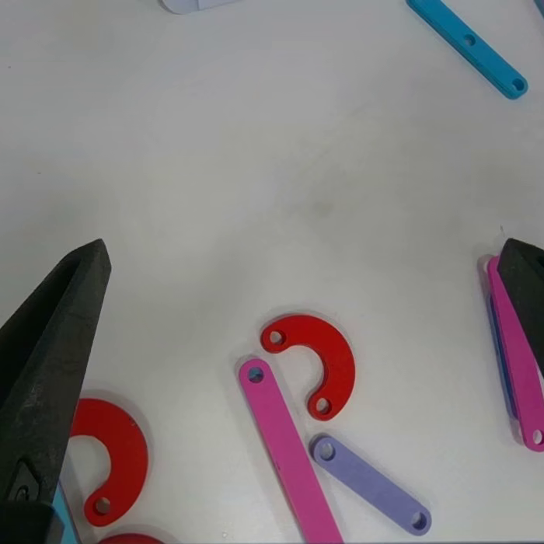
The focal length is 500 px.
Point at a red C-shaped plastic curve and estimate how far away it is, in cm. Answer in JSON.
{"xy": [104, 422], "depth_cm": 28.0}
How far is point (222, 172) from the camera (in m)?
0.331
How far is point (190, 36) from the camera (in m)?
0.349
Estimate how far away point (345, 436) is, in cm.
31.0
